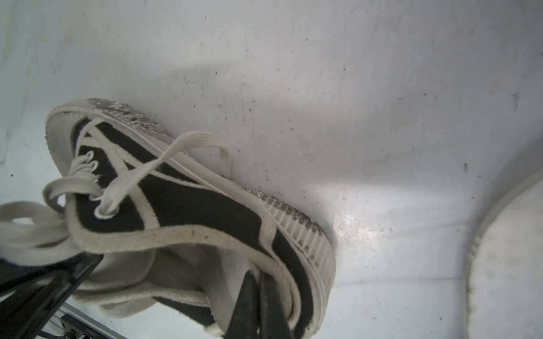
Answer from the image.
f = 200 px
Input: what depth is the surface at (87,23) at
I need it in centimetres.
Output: Roughly 16.0 centimetres from the viewpoint.
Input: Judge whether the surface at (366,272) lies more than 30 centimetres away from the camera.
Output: nope
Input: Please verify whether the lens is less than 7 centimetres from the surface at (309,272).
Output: nope
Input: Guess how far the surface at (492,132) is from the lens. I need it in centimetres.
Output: Roughly 9.9 centimetres.
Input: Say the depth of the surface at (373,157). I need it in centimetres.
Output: Roughly 11.8 centimetres.
